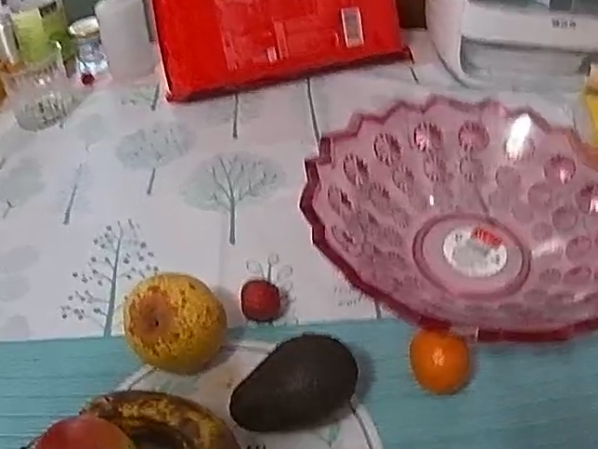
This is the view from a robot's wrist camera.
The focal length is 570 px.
Query: Suppose the avocado gets towed away from the brown banana. Which side of the avocado is at the back, left or right?
A. left
B. right
Result: A
Query: Suppose a toss meant for the red apple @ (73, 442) hit the brown banana instead. Did it go wide to the left or right of the target, as seen by the camera?
A. right
B. left
Result: A
Query: Switching this landscape shot to portrait by rotating it 90 degrees to the right, is the red apple below or above the avocado?
A. below
B. above
Result: B
